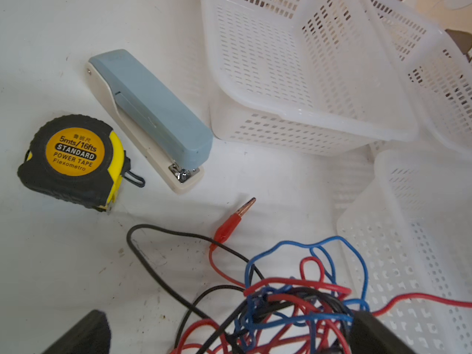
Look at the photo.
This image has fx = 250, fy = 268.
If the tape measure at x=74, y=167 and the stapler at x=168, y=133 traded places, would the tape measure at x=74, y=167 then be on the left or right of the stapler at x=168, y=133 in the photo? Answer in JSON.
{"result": "right"}
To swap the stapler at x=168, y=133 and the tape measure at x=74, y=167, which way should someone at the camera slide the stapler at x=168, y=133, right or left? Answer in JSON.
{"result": "left"}
